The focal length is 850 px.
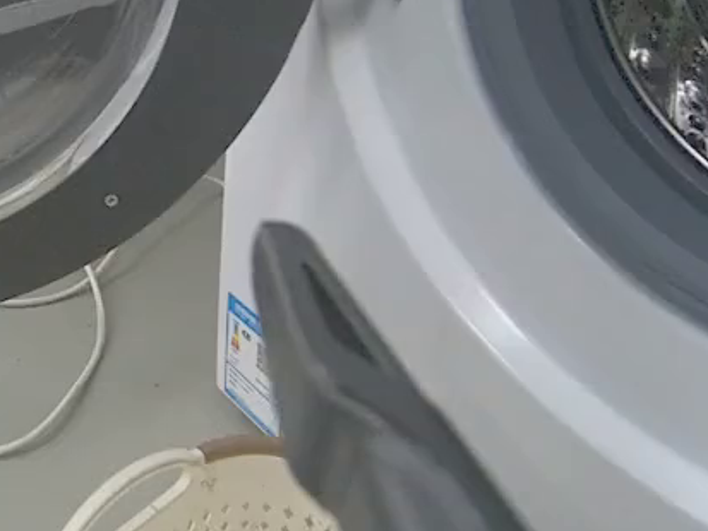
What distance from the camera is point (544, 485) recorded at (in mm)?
515

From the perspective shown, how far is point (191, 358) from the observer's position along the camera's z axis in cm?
82.9

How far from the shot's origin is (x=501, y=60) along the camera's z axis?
47.3cm

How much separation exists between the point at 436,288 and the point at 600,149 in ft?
0.371

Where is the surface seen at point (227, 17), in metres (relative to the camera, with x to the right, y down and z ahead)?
(-0.063, -0.131, 0.446)

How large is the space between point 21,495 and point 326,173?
1.229 feet

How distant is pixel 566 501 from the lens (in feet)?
1.673

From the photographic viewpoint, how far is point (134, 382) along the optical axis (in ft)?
2.598

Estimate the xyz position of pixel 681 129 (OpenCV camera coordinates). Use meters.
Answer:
(0.177, -0.078, 0.556)

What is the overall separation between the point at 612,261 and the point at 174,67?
236mm

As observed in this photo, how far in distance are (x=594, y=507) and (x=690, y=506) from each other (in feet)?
0.164

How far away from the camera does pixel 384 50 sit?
0.522 metres

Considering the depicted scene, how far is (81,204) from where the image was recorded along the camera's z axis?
0.453m

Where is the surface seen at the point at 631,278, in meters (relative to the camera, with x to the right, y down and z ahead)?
(0.127, 0.005, 0.467)

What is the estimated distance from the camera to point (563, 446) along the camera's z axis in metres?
0.500

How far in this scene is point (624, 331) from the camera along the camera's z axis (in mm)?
475
